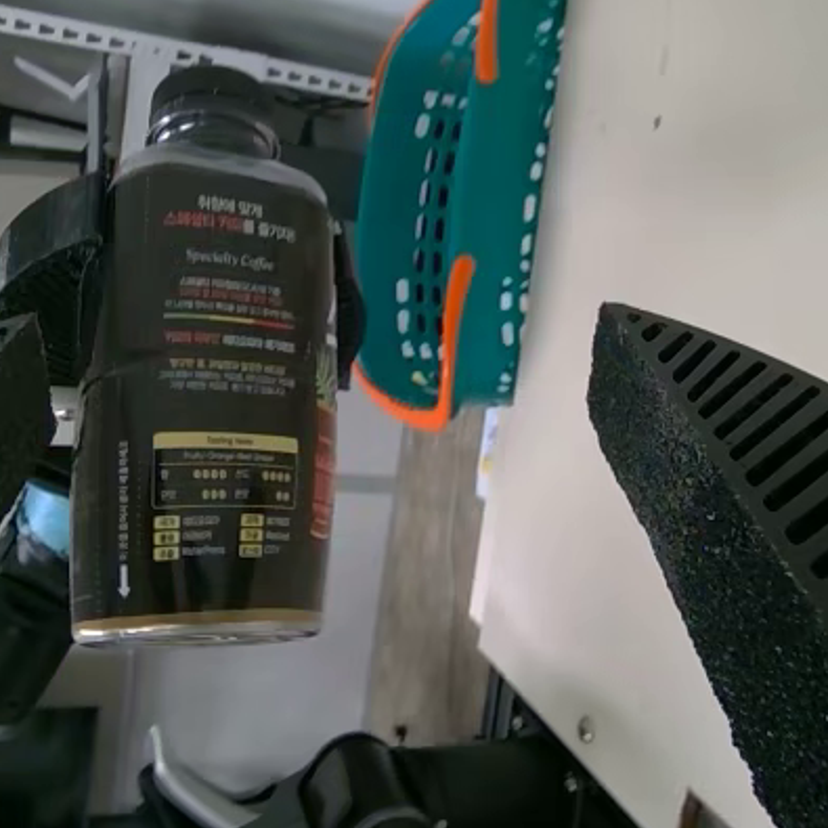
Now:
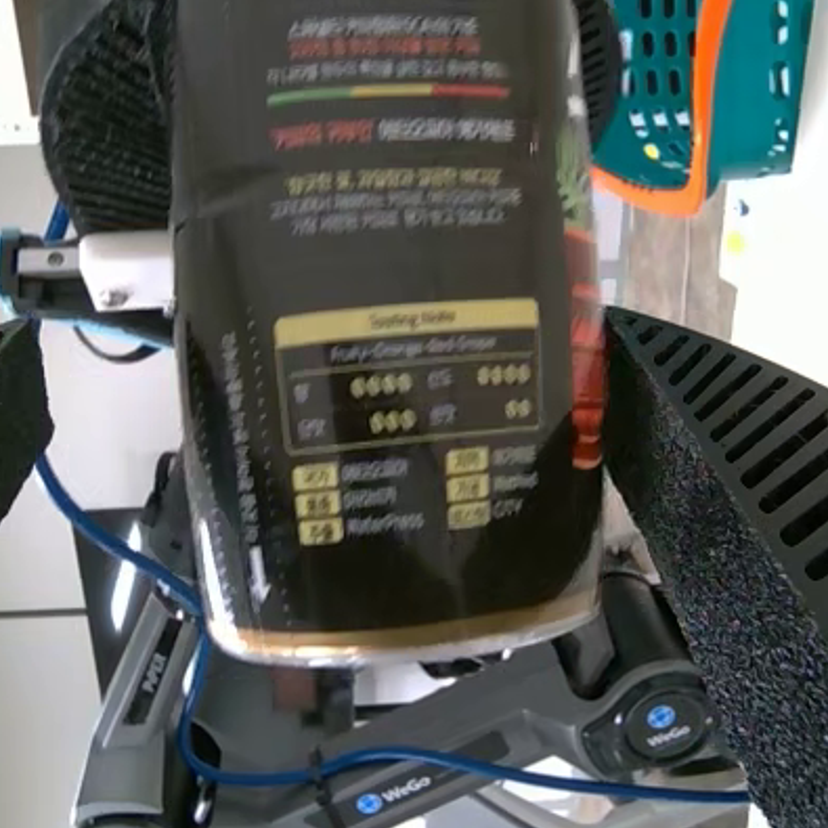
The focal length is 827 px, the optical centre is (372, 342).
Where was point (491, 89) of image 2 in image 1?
[284, 325]
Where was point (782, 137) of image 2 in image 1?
[506, 380]
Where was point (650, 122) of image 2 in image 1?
[418, 355]
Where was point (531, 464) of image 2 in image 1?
[286, 527]
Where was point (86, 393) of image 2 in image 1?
out of view
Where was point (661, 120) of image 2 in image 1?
[426, 354]
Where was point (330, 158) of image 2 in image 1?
[194, 350]
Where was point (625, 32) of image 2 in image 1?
[401, 283]
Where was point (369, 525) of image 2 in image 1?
[195, 550]
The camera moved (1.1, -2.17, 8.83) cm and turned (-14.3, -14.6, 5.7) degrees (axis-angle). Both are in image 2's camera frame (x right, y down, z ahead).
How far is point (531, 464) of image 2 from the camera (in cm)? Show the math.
In image 1: (286, 527)
Lens distortion: small
Corrected for the turn = (286, 527) rotated by (14.3, 14.6, -5.7) degrees = (507, 314)
Disparity in y = 314 − 464 = -150 px
Pixels from centre = 314 − 342 = -28 px
Depth = (focal length × move down − pixels from centre × move ahead) ÷ disparity = (827 × (-2.17) − (-28) × 8.83) ÷ (-150) = (-1794.59 − (-247.24)) ÷ (-150) = -1547.35 ÷ (-150) = 10.3 cm
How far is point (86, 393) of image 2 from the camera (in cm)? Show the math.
In image 1: out of view, so can't triangulate
Estimated depth ≈ 266.6 cm
